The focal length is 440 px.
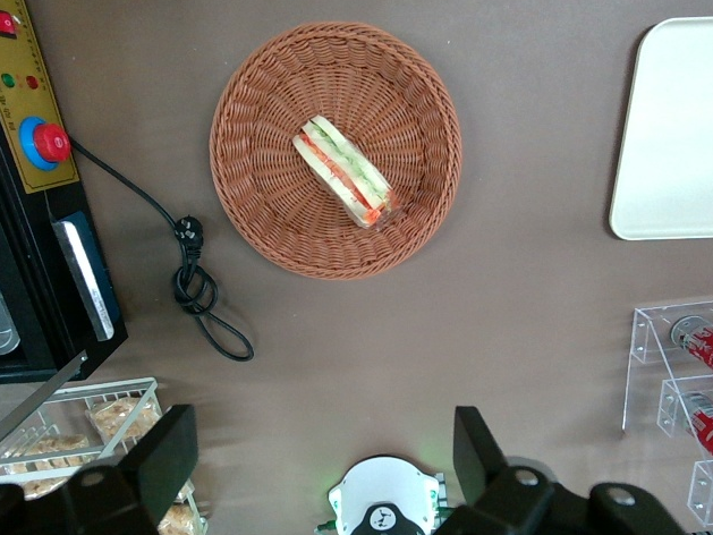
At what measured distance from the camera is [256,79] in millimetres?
501

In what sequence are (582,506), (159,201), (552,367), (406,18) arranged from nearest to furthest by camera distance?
(582,506) < (406,18) < (159,201) < (552,367)

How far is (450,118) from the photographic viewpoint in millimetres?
495

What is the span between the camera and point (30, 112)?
483mm

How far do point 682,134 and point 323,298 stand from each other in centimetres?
51.3

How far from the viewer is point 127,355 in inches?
26.14

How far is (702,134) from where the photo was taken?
55.0 cm

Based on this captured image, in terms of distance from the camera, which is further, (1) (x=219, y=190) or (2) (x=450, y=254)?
(2) (x=450, y=254)

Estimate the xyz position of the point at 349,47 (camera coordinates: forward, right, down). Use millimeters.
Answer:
(488, -7, -244)

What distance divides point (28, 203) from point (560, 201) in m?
0.631

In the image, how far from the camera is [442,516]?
0.737m

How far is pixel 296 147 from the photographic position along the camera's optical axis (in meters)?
0.521

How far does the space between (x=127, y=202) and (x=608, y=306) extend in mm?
689

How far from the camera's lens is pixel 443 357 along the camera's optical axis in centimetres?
66.5

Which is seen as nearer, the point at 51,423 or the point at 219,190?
the point at 219,190

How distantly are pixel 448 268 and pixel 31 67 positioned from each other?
0.551 metres

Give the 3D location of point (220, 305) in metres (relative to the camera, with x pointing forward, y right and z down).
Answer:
(0.637, -0.196, 0.055)

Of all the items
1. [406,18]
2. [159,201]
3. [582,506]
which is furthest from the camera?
[159,201]

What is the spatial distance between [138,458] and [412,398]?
61.4 centimetres

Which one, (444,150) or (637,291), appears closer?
(444,150)

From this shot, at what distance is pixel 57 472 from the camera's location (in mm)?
506

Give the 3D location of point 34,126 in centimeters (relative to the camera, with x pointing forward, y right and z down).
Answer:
(48.2, -35.0, -15.3)

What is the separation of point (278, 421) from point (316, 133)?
455mm
